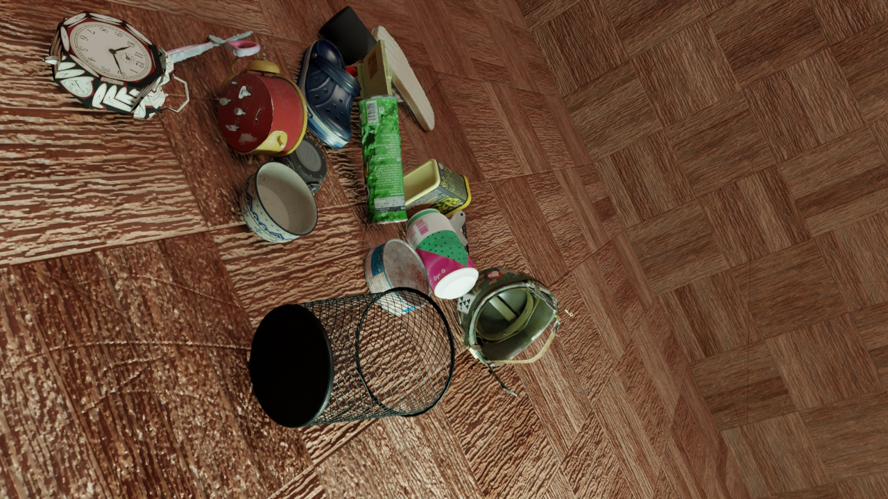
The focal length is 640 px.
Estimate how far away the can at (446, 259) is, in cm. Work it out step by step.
Edge pixels: (430, 208), (452, 299)
True size parallel to the image plane ≈ 17.7 cm
Size in pixels = √((452 − 430)² + (299 − 208)²) = 94 px
Distance from the camera = focal length × true size ÷ size in pixels = 640 × 17.7 ÷ 94 = 120.5 cm
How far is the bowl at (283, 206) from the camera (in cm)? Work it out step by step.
Edge pixels: (277, 161), (277, 242)
True size parallel to the image plane ≈ 11.5 cm
Size in pixels = 242 − 161 = 81 px
Distance from the camera = focal length × true size ÷ size in pixels = 640 × 11.5 ÷ 81 = 90.9 cm
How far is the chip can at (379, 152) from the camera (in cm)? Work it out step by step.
Edge pixels: (376, 96), (387, 223)
True size parallel to the image plane ≈ 22.6 cm
Size in pixels = √((387 − 376)² + (223 − 96)²) = 127 px
Distance from the camera = focal length × true size ÷ size in pixels = 640 × 22.6 ÷ 127 = 113.9 cm
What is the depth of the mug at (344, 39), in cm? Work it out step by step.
Edge pixels: (331, 17), (364, 56)
True size parallel to the image plane ≈ 10.6 cm
Size in pixels = √((364 − 331)² + (56 − 17)²) = 51 px
Distance from the camera = focal length × true size ÷ size in pixels = 640 × 10.6 ÷ 51 = 133.0 cm
